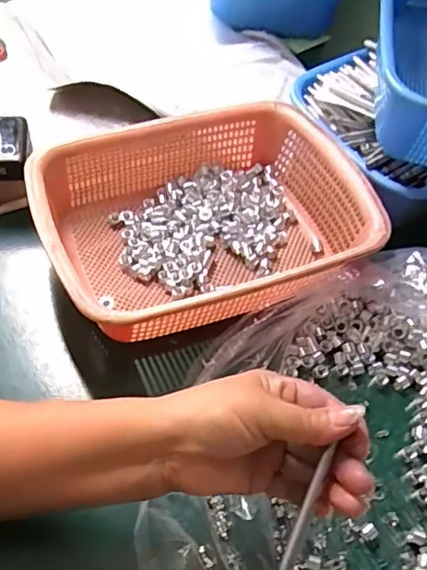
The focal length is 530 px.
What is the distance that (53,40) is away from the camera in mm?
823

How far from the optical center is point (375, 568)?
0.384m

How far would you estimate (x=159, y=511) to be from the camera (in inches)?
14.81

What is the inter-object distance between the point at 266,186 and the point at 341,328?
185 mm

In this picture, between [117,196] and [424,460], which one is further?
[117,196]

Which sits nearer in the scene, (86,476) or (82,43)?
(86,476)

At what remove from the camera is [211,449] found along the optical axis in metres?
0.299

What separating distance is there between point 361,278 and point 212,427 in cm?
28.2

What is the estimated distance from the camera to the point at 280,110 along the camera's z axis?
586 mm

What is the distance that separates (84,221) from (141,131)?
0.102 m

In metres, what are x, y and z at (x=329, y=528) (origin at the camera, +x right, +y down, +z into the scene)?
(0.089, 0.188, 0.396)

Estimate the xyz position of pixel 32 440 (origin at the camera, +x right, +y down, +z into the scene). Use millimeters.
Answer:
(-111, 96, 307)

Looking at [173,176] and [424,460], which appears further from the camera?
[173,176]

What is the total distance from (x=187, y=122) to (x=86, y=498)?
387 millimetres

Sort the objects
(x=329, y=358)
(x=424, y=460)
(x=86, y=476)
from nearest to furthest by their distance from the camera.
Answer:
(x=86, y=476) < (x=424, y=460) < (x=329, y=358)

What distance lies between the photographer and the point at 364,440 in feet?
0.998

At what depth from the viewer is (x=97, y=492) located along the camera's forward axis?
1.011ft

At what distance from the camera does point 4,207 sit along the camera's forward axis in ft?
1.798

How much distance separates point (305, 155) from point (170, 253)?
17.8cm

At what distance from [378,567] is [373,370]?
0.169m

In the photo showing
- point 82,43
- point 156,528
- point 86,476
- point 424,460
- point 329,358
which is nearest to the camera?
point 86,476

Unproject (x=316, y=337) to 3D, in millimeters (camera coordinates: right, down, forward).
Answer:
(92, 51, 496)

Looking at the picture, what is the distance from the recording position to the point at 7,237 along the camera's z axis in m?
0.545
